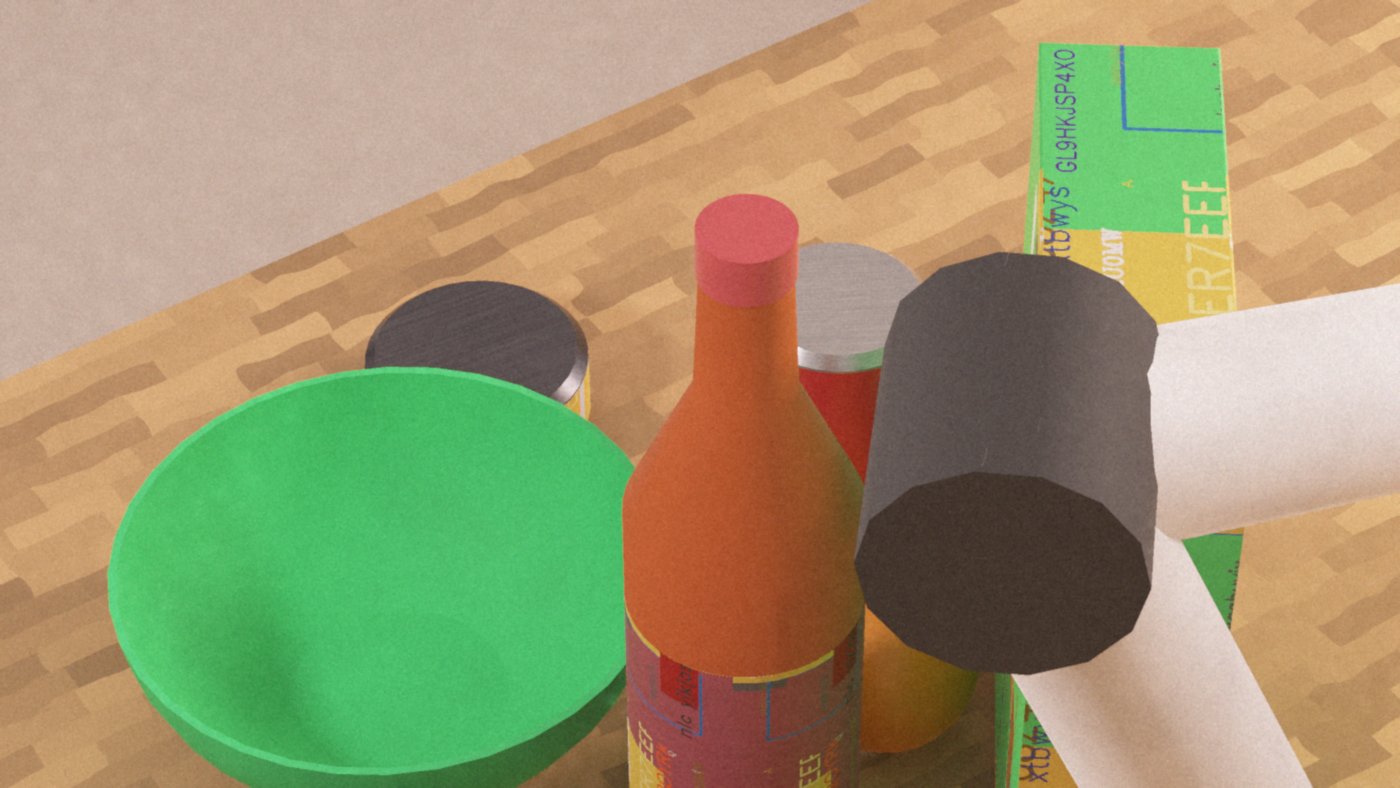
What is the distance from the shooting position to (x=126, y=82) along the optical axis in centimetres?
273.3

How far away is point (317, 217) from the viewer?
262.8cm

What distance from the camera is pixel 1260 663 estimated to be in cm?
136.7

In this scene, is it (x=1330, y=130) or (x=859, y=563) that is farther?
(x=1330, y=130)

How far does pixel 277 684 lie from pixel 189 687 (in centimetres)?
3.9

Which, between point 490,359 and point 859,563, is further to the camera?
point 490,359

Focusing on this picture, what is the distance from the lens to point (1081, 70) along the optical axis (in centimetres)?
117.4

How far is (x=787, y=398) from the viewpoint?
1.120 m

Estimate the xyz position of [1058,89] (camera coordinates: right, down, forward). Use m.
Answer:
(0.110, -0.094, 1.168)

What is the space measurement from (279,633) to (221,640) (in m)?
0.024

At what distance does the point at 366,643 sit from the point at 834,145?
0.331 meters

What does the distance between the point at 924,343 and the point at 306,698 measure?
23.42 inches

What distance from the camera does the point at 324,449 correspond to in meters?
1.384

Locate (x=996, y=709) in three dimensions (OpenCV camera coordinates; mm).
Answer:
(105, 111, 1337)

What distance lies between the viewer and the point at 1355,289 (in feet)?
4.950

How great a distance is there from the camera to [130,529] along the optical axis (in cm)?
132.1

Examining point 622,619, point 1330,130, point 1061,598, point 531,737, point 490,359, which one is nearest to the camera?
point 1061,598
